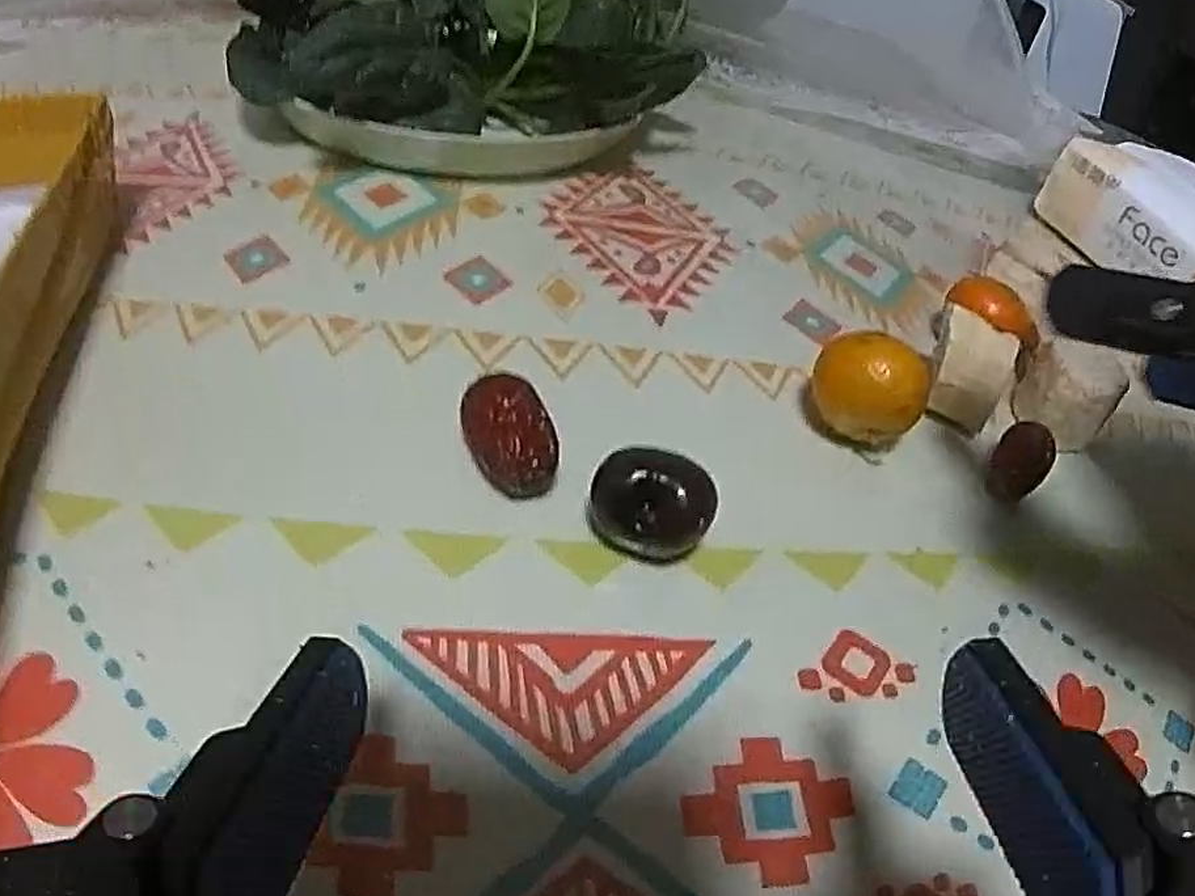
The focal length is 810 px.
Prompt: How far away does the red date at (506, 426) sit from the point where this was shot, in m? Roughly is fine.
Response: Around 0.18 meters.

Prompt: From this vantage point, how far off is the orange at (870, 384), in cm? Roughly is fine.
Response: About 22 centimeters.

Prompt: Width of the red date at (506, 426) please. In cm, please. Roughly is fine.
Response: 2 centimeters, roughly.

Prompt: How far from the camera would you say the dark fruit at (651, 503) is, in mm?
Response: Close to 176 millimeters.

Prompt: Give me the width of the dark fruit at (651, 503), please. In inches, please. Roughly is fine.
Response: roughly 1 inch

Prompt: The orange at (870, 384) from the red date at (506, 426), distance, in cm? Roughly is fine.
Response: Around 10 centimeters, point to point.

